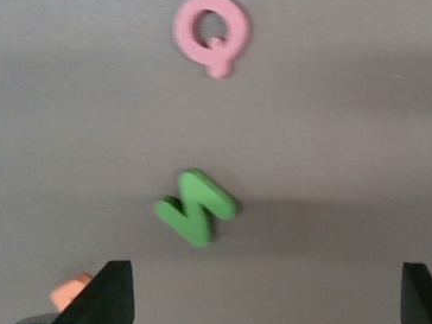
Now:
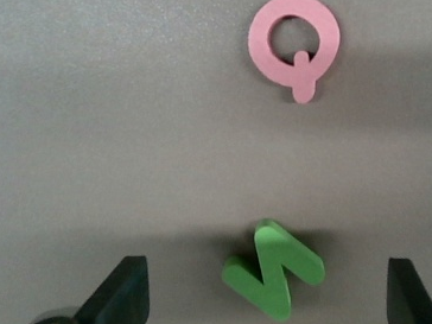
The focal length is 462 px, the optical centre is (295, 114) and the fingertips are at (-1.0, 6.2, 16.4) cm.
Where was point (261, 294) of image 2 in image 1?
[185, 225]
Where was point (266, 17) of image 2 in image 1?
[188, 10]
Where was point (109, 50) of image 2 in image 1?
[72, 32]
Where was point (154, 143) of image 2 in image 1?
[106, 105]
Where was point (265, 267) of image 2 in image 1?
[187, 204]
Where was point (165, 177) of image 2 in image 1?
[113, 132]
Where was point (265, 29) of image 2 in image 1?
[187, 19]
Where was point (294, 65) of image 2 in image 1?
[211, 49]
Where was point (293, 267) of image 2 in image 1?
[208, 205]
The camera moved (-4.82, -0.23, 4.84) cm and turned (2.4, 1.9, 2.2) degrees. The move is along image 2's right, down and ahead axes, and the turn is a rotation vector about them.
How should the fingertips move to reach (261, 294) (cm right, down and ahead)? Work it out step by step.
In image 1: (185, 225)
Lens distortion: small
Without the rotation = (185, 225) rotated by (-2.4, -1.9, -2.2) degrees = (172, 251)
Parallax in x = 172 - 261 = -89 px
Pixels from centre = 172 - 295 = -123 px
Depth = (focal length × move right - pixels from centre × move ahead) / parallax = (462 × (-4.82) - (-123) × 4.84) / (-89) = (-2226.84 - (-595.32)) / (-89) = -1631.52 / (-89) = 18.3 cm
Right of the camera = (x - centre x) × depth / focal length = (261 - 295) × 18.3 / 462 = -1.3 cm
Down from the camera = (y - centre y) × depth / focal length = (294 - 114) × 18.3 / 462 = 7.1 cm
Offset = (right, down, depth) - fingertips = (-1.3, 7.1, 18.3) - (-1.0, 6.2, 16.4) = (-0.3, 0.9, 1.9) cm
Is that point where the fingertips would close? no
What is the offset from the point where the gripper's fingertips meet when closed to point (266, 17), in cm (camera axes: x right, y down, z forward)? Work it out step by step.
In image 1: (188, 10)
Lens distortion: small
Without the rotation = (188, 10) rotated by (-2.4, -1.9, -2.2) degrees = (169, 34)
Parallax in x = 169 - 266 = -97 px
Pixels from centre = 169 - 295 = -126 px
Depth = (focal length × move right - pixels from centre × move ahead) / parallax = (462 × (-4.82) - (-126) × 4.84) / (-97) = (-2226.84 - (-609.84)) / (-97) = -1617 / (-97) = 16.7 cm
Right of the camera = (x - centre x) × depth / focal length = (266 - 295) × 16.7 / 462 = -1.0 cm
Down from the camera = (y - centre y) × depth / focal length = (17 - 114) × 16.7 / 462 = -3.5 cm
Offset = (right, down, depth) - fingertips = (-1.0, -3.5, 16.7) - (-1.0, 6.2, 16.4) = (0.0, -9.7, 0.3) cm
Is that point where the fingertips would close? no
